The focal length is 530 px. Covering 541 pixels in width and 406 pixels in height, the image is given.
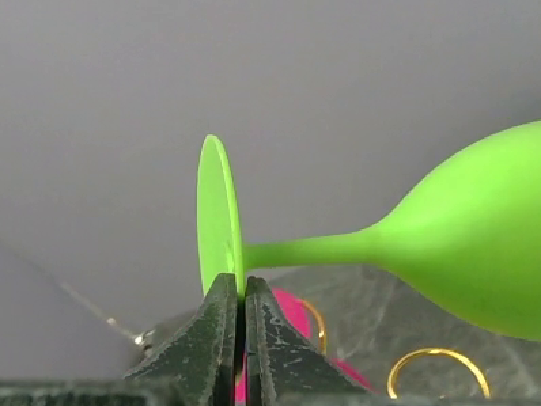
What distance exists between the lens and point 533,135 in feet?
0.581

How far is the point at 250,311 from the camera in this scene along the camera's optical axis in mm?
116

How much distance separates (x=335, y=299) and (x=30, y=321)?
394mm

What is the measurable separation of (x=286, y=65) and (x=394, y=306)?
337 mm

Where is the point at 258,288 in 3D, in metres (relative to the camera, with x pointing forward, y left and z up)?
(0.136, 0.003, -0.022)

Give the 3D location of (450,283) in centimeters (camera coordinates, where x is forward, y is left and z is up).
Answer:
(16.7, -5.6, -2.5)

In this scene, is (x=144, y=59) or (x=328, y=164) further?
(x=328, y=164)

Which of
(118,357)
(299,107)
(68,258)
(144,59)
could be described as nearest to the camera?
(144,59)

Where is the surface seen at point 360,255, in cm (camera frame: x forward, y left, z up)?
(16.9, -2.8, -1.7)

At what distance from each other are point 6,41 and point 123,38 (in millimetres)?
107

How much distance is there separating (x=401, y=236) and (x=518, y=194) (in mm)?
36

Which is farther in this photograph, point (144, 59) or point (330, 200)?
point (330, 200)

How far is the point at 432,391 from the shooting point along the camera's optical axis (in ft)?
1.973

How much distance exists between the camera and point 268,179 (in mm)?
662

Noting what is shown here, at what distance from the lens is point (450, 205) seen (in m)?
0.167

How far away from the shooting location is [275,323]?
107 mm

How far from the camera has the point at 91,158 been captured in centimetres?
59.2

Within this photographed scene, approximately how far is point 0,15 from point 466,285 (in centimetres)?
46.9

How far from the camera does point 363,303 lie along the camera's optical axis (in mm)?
709

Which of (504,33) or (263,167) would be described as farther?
(263,167)

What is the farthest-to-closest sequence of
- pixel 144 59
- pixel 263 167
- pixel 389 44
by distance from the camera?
pixel 263 167
pixel 389 44
pixel 144 59

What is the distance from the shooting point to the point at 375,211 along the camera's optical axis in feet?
2.399

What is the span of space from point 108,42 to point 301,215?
0.333 m
